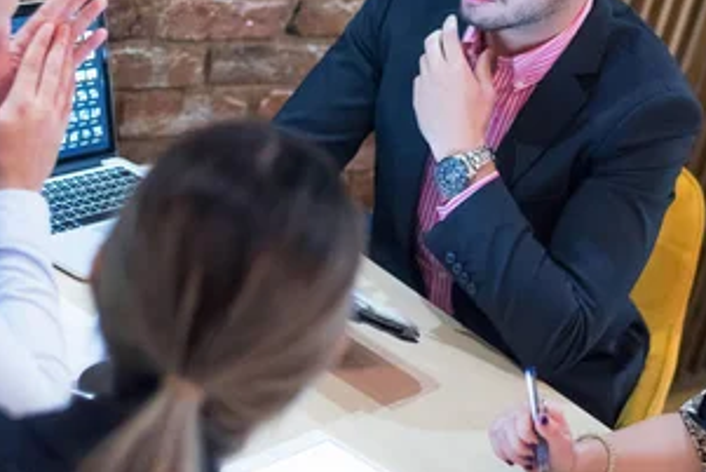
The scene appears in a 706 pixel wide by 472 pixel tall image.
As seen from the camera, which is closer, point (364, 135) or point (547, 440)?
point (547, 440)

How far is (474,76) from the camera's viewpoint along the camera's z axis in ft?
6.46

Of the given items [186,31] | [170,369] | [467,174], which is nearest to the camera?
[170,369]

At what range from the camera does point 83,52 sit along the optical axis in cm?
166

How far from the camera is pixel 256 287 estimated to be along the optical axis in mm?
917

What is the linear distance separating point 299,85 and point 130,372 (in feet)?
4.97

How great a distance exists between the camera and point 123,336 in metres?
0.94

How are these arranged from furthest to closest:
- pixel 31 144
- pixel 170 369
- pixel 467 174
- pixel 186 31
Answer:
pixel 186 31, pixel 467 174, pixel 31 144, pixel 170 369

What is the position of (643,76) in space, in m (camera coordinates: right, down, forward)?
(0.42, -0.23, 2.02)

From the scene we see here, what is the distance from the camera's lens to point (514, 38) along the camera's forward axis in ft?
6.86

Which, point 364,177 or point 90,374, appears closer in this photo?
point 90,374

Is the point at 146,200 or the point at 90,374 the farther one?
the point at 90,374

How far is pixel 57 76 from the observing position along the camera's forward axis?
158 cm

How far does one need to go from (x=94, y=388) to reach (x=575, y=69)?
0.89 metres

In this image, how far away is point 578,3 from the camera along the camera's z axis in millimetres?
2052

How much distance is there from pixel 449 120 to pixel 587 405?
0.50 meters

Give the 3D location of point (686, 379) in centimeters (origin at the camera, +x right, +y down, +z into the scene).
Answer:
(85, 36, 357)

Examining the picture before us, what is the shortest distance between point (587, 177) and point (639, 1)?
0.98 meters

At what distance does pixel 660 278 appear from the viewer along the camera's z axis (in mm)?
2141

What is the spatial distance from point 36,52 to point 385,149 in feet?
2.27

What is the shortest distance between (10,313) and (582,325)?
804 millimetres

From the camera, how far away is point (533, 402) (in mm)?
1582

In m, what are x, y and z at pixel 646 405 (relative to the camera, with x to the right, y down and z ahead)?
(0.45, 0.26, 2.14)
